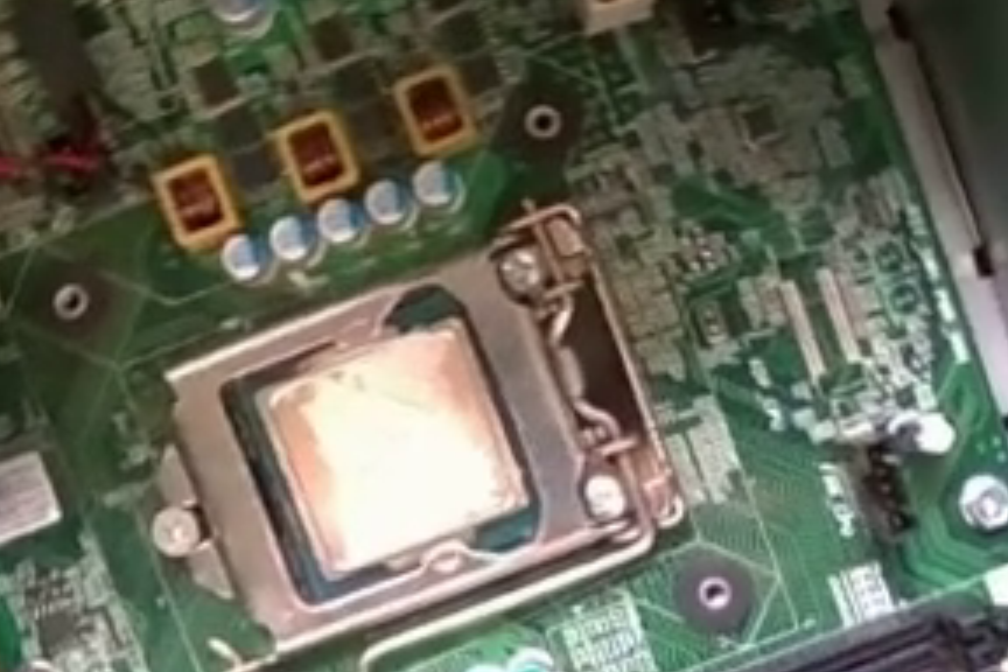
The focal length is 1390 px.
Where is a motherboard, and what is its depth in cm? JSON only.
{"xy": [222, 376], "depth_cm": 20.4}
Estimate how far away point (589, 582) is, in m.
0.211
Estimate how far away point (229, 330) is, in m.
0.206
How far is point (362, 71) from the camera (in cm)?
20.4
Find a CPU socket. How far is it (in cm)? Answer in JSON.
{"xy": [407, 463], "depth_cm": 20.5}
